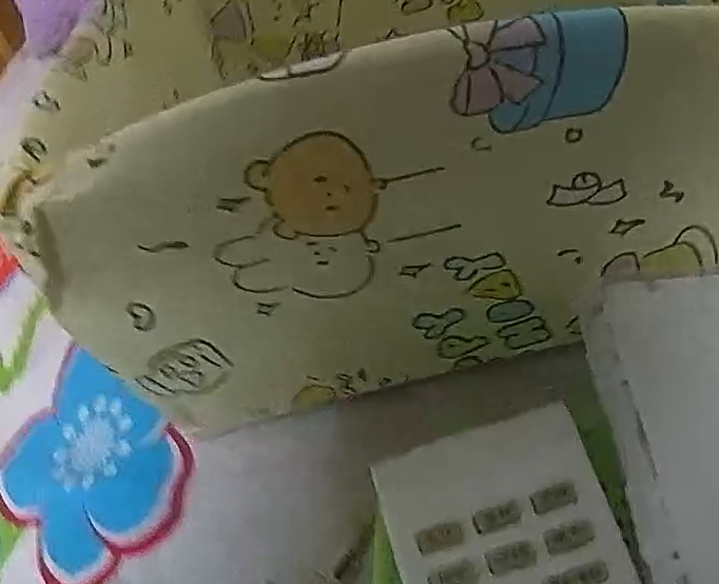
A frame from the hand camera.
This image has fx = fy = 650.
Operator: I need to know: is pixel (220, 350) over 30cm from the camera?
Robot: Nope
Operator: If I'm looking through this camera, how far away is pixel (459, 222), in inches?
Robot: 4.8in
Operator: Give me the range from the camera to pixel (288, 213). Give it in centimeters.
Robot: 11.5cm
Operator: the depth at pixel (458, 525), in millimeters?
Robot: 117mm
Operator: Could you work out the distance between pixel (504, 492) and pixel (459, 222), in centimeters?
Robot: 5.3cm
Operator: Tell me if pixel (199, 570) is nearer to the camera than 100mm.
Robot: Nope
